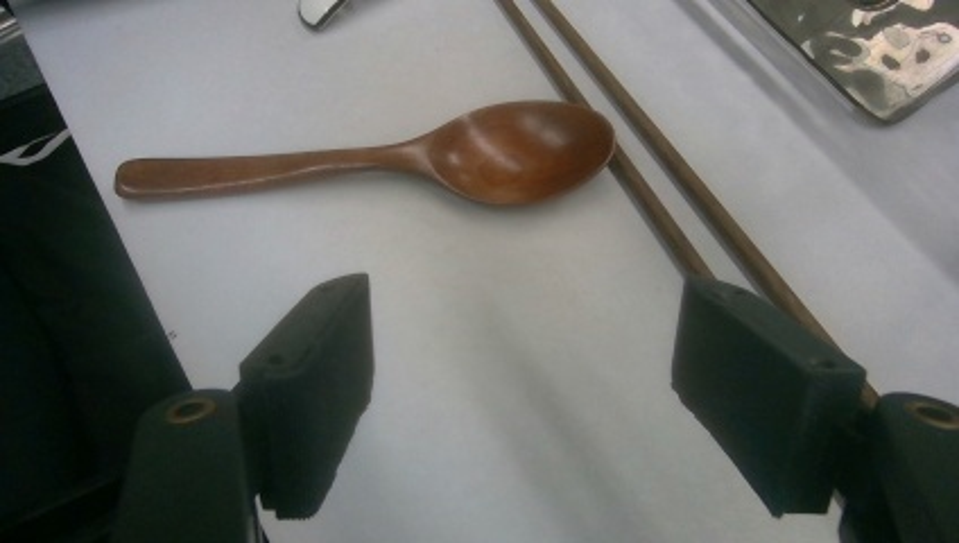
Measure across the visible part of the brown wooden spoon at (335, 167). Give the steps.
True size: about 18.2 cm
Endpoints: (116, 186), (614, 144)
Apparent size = sqrt((614 - 116)^2 + (186 - 144)^2) = 500 px
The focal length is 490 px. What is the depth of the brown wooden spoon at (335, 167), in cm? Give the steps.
Depth = focal length * true size / apparent size = 490 * 18.2 / 500 = 17.8 cm
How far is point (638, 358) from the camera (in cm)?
17.0
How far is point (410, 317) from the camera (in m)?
0.174
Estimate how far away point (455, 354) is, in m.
0.170
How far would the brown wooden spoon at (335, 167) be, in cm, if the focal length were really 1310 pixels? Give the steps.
Depth = focal length * true size / apparent size = 1310 * 18.2 / 500 = 47.7 cm
